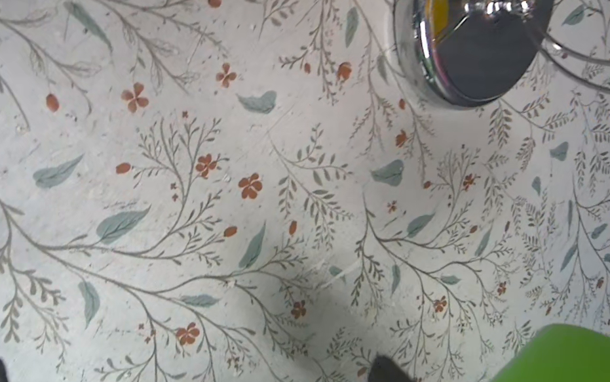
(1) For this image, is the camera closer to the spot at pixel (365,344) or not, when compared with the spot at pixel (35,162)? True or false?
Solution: False
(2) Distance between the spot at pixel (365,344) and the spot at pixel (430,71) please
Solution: Approx. 20.9 cm
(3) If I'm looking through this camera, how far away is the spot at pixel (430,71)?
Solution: Approx. 32.3 cm
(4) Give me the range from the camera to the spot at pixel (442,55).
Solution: Approx. 31.9 cm
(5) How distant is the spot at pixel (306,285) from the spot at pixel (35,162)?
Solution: Approx. 20.7 cm
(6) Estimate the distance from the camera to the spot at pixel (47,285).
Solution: Approx. 21.3 cm
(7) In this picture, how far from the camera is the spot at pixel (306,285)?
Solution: Approx. 33.6 cm
